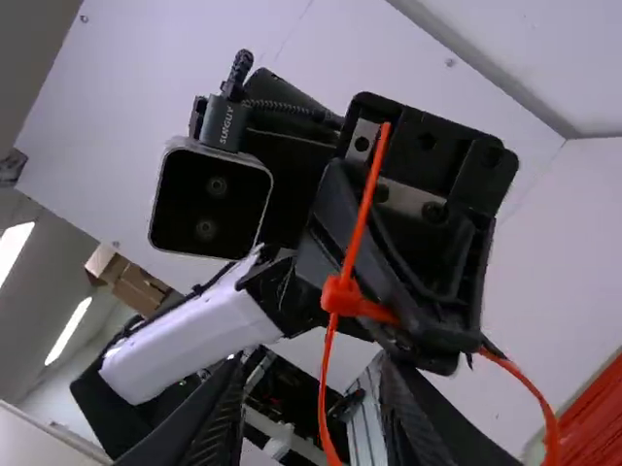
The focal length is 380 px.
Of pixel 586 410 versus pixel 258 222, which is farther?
pixel 586 410

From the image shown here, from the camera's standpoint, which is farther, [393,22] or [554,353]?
[393,22]

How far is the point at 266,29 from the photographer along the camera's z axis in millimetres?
760

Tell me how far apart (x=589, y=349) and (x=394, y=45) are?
2.068 ft

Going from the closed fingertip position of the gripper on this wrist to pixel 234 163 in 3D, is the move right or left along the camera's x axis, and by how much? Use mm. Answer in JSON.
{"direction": "left", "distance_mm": 30}

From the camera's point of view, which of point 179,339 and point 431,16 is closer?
point 179,339

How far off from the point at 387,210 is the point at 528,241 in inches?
27.84

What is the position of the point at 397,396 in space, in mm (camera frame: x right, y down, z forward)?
(18, 35, 83)

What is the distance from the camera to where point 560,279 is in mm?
599

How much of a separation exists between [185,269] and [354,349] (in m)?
0.440

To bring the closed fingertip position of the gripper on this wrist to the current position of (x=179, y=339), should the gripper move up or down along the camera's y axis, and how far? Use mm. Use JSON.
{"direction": "down", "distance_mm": 47}

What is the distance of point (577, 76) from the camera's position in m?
0.637

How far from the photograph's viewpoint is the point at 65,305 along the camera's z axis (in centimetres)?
374.8

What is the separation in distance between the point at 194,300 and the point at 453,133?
245mm

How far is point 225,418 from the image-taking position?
77 mm

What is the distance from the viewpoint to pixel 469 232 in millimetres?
129

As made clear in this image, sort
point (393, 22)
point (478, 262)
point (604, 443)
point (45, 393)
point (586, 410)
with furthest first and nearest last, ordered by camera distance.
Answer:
point (45, 393) > point (393, 22) > point (586, 410) > point (604, 443) > point (478, 262)

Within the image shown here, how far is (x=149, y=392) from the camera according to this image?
33.3 cm

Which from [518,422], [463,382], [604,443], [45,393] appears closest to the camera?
[604,443]

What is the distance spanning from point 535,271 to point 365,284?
0.668 meters

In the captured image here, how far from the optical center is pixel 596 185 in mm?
652

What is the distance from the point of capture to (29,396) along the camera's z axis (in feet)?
12.505

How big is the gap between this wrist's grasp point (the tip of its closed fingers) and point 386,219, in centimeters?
6.2

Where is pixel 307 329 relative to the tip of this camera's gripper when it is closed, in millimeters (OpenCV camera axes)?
(-4, 31, 178)

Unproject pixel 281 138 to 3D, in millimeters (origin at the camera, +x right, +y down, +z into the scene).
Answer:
(-13, -42, 162)

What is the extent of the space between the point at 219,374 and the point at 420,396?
0.041m

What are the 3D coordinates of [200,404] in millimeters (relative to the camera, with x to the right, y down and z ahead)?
(-20, 30, 68)
